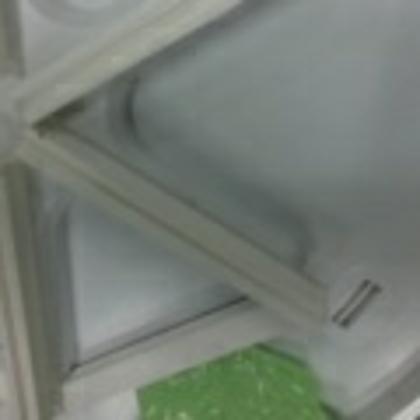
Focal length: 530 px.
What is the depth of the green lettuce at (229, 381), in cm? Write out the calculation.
Real size ≈ 4.6 cm
Opposite edges: (162, 381), (316, 381)
Size in the image = 316 - 162 = 154 px
Distance from the camera = focal length * real size / size in the image = 530 * 4.6 / 154 = 15.8 cm
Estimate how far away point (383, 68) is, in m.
0.122
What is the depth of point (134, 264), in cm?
15.0
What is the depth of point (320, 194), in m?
0.135
